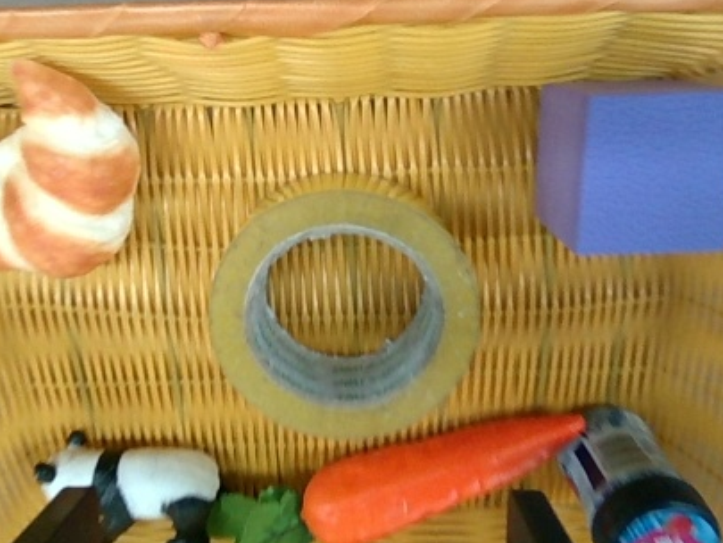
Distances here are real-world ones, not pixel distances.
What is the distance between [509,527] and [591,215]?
14.6cm

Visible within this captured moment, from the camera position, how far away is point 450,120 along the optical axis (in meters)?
0.314

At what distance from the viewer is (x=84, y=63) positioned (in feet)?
0.884

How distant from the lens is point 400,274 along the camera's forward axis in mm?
334

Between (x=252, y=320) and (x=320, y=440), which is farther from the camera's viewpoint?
(x=320, y=440)

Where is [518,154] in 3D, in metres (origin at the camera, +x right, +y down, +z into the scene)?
(0.071, -0.053, 0.316)

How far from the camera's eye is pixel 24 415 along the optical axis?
1.140 feet

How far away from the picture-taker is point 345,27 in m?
0.251

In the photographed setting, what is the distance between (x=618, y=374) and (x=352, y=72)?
19.8cm

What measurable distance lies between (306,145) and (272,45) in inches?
2.44

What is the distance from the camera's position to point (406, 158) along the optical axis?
320 mm

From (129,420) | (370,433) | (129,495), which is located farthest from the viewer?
(129,420)

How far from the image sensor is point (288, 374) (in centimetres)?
30.7

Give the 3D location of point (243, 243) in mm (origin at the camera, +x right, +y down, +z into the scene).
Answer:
(-48, -11, 279)

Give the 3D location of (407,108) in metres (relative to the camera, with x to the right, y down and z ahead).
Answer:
(0.021, -0.074, 0.313)

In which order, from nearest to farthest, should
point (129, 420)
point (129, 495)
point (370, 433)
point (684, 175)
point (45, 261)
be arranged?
point (684, 175) → point (45, 261) → point (370, 433) → point (129, 495) → point (129, 420)

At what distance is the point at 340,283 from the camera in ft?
1.102

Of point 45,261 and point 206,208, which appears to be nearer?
point 45,261

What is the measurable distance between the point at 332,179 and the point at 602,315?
0.478ft

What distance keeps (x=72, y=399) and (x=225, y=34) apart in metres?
0.205

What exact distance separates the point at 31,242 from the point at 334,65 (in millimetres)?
142

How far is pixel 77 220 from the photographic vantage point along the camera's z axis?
0.908 feet

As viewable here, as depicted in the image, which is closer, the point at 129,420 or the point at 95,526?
the point at 95,526
